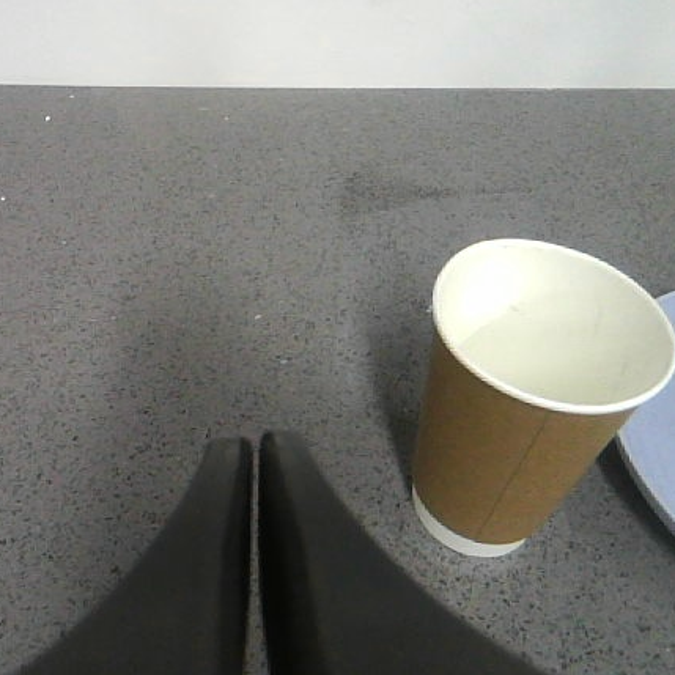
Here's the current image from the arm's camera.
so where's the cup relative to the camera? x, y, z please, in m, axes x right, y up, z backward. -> (0.130, -0.025, -0.337)
